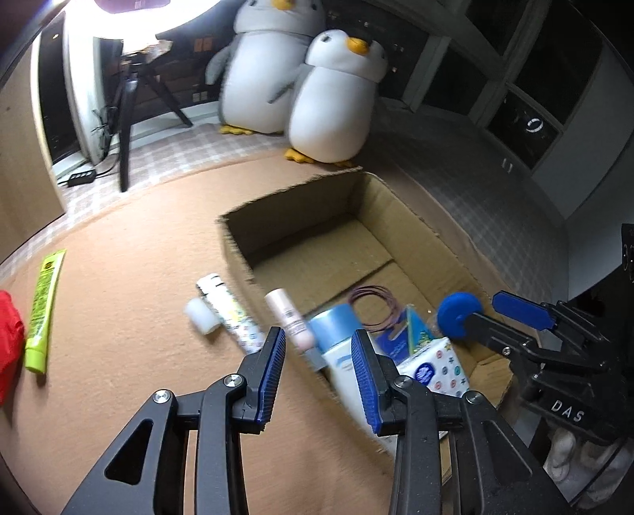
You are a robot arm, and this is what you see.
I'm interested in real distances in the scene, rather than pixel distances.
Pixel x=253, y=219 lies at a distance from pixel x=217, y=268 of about 0.063 metres.
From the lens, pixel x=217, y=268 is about 0.224 metres away.
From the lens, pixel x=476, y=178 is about 0.514 metres away.
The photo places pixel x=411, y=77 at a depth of 0.592 metres.
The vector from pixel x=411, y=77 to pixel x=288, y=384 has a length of 0.918 metres.
